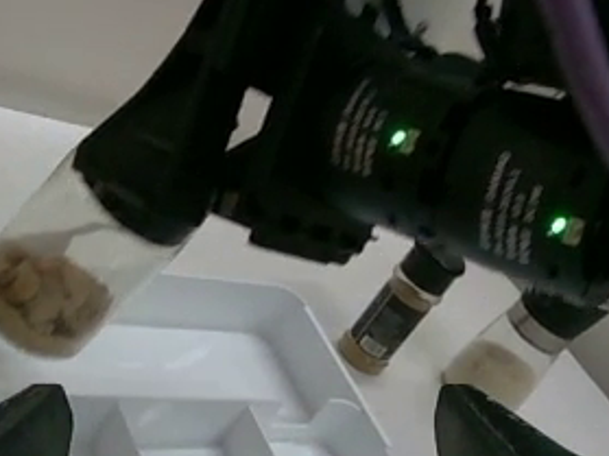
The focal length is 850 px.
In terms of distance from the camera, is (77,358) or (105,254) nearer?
(105,254)

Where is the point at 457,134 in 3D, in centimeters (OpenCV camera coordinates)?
(4.5, -2.7, 25.9)

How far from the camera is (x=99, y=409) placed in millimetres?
399

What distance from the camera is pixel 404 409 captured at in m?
0.604

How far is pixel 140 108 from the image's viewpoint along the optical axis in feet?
1.051

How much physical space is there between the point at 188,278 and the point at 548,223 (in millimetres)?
312

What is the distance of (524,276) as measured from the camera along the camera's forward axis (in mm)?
253

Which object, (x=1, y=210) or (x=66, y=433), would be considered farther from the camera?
(x=1, y=210)

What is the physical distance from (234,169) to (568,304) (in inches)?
14.19

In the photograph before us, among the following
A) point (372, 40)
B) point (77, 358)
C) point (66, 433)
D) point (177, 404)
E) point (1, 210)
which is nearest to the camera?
point (66, 433)

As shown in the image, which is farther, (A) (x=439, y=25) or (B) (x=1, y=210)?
(B) (x=1, y=210)

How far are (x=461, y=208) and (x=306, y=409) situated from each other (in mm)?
305

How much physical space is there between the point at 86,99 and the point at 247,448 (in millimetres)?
376

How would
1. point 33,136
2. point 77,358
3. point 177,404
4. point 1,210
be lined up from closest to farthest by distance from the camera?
1. point 177,404
2. point 77,358
3. point 1,210
4. point 33,136

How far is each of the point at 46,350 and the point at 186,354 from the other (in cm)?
14.8

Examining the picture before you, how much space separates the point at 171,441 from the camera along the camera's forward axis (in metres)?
0.441

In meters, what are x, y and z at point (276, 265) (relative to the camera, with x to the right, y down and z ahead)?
(-0.022, 0.030, 0.668)

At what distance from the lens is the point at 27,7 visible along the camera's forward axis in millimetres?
639

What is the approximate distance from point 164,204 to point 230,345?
243 millimetres

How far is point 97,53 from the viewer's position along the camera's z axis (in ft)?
2.260

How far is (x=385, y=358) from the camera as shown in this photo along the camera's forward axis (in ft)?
2.010

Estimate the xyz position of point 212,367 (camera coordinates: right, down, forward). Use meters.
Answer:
(-0.057, 0.087, 0.521)

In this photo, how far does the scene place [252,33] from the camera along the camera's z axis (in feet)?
0.931
